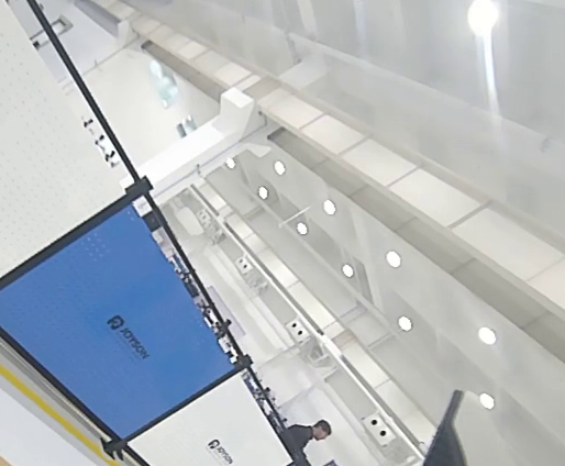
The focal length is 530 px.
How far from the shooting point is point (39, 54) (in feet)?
7.09

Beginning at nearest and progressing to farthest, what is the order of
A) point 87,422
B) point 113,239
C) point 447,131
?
point 113,239 → point 87,422 → point 447,131

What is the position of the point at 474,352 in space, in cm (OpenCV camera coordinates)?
(303.2, 190.0, 872.8)

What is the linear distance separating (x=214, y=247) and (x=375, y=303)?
10.001ft

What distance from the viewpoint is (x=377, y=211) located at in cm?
930.7

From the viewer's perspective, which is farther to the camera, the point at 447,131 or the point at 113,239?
the point at 447,131

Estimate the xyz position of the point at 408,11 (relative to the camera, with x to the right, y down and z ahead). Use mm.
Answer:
(1576, -2813, 8044)

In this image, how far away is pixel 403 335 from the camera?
9647mm

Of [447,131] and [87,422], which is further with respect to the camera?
[447,131]

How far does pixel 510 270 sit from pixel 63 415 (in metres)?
6.42

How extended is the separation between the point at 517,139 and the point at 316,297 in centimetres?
386.6

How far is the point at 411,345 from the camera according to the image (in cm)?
959.8

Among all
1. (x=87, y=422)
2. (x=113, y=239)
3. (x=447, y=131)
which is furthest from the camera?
(x=447, y=131)

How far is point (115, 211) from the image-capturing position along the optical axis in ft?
8.54

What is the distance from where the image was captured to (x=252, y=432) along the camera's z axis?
3.92 metres

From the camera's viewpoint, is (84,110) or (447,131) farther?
(447,131)

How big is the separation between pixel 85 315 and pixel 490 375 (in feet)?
24.65

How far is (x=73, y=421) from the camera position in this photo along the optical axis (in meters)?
2.99

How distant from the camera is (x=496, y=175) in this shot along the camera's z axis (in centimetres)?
830.7

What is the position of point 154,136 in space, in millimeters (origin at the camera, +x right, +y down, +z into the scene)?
(-2352, -1767, 10115)

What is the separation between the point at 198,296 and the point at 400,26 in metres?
6.30

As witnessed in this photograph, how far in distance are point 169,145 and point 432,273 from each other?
5110 mm

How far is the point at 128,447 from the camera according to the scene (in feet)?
11.18
